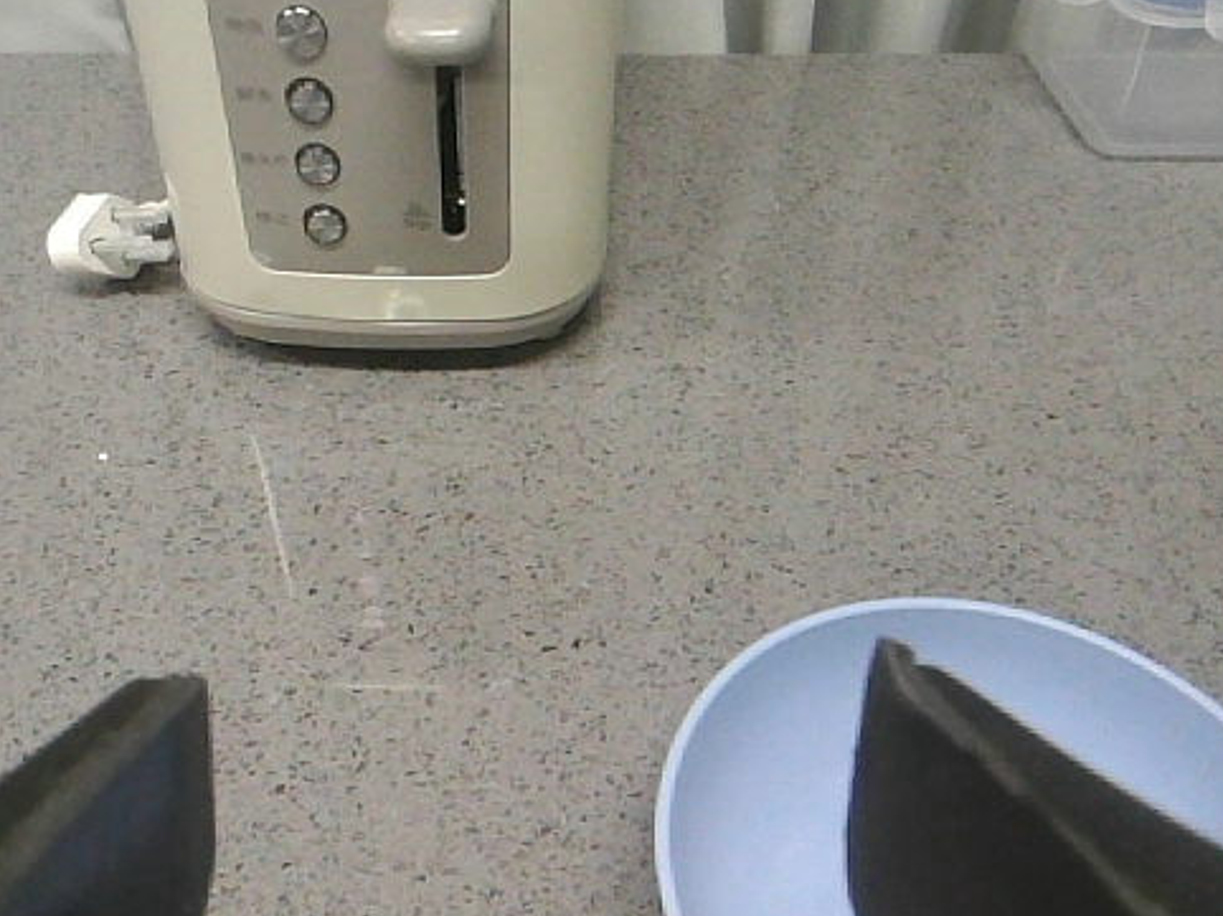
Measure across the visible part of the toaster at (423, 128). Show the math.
Real size ≈ 14.0 cm
Opposite edges: (153, 128), (610, 128)
Size in pixels = 610 - 153 = 457 px
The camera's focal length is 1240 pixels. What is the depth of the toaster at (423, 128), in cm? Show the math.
Depth = focal length × real size / size in pixels = 1240 × 14.0 / 457 = 38.0 cm
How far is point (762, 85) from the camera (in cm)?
59.7
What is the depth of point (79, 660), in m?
0.34
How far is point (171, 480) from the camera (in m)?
0.40
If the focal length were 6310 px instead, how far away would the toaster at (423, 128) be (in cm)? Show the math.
Depth = focal length × real size / size in pixels = 6310 × 14.0 / 457 = 193.3 cm
